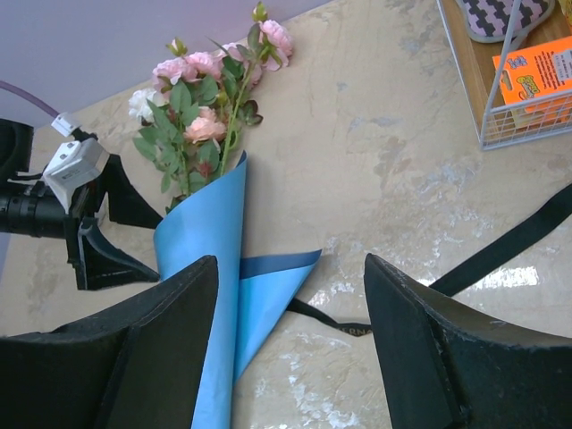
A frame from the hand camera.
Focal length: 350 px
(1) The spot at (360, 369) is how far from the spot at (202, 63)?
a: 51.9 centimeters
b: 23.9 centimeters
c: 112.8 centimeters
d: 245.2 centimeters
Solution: a
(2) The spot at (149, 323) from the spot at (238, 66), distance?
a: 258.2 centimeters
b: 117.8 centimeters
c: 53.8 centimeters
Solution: c
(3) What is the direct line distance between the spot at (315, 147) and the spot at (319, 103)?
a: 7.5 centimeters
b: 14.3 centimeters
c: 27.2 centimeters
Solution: a
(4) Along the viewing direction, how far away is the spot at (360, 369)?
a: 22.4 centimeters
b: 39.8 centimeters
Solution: b
